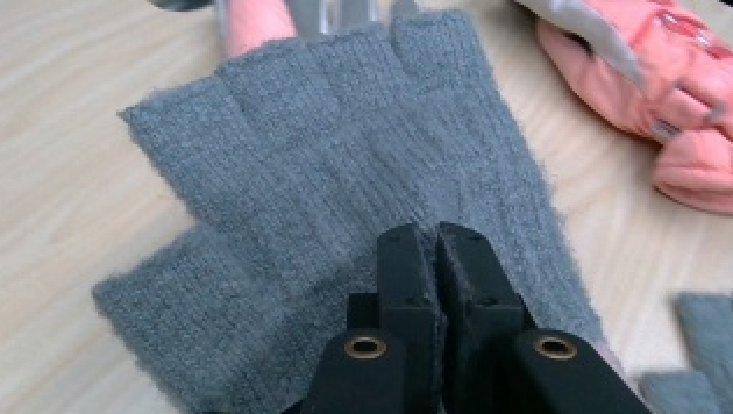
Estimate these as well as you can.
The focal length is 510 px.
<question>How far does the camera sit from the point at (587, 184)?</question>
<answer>0.260 m.</answer>
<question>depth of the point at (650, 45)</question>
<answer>0.255 m.</answer>
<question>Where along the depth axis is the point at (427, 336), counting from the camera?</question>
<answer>0.078 m.</answer>
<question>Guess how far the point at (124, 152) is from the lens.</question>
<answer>0.252 m.</answer>
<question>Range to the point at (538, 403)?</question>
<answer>0.061 m.</answer>
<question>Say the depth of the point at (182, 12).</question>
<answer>0.311 m.</answer>
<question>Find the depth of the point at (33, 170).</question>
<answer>0.242 m.</answer>
